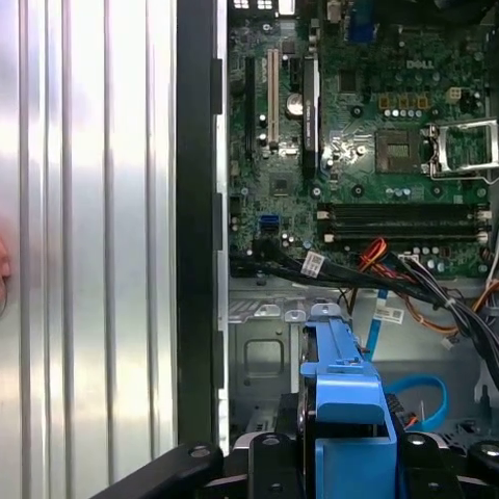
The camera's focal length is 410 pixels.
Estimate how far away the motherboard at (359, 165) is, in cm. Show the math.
True size ≈ 21.0 cm
Endpoints: (359, 26), (359, 252)
Size in pixels = 252 - 26 = 226 px
Distance from the camera = focal length · true size / size in pixels = 410 · 21.0 / 226 = 38.1 cm
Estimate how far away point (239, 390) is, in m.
0.39
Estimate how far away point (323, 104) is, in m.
0.39
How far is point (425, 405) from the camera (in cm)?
40.0
